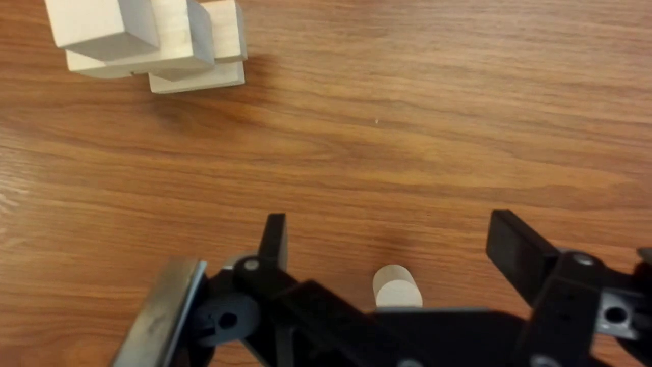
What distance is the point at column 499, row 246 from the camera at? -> 150 millimeters.
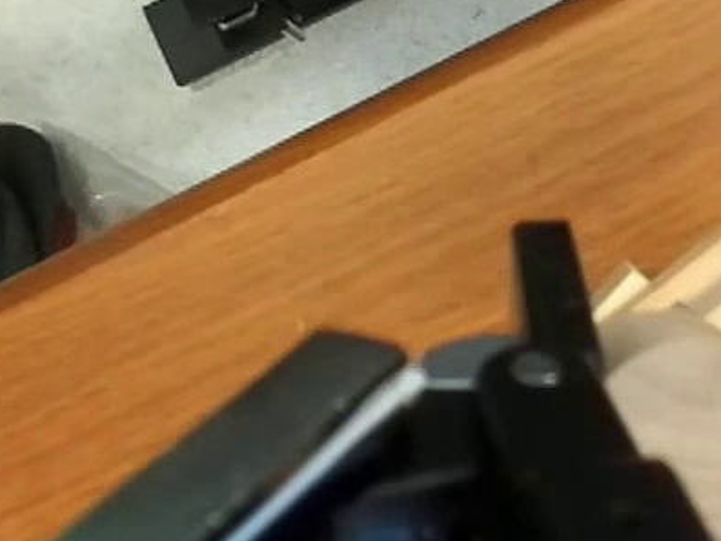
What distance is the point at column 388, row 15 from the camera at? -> 1088 millimeters.
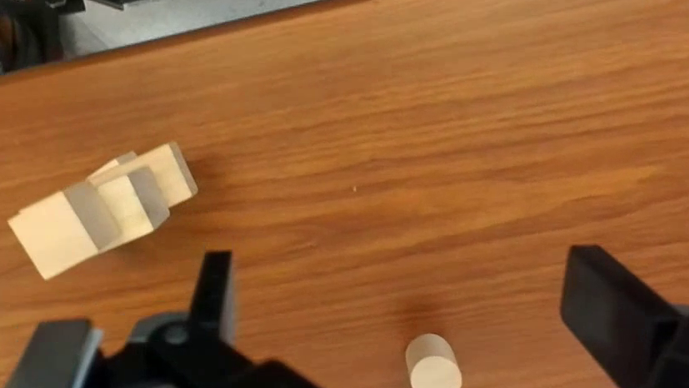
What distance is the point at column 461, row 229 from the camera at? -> 370 millimeters.
